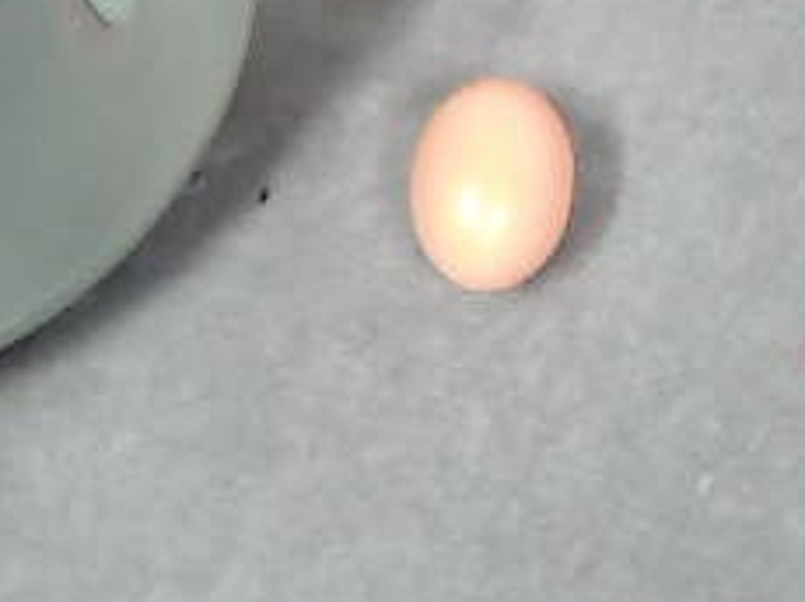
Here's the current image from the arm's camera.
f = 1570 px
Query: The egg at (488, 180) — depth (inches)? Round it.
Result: ~16 in
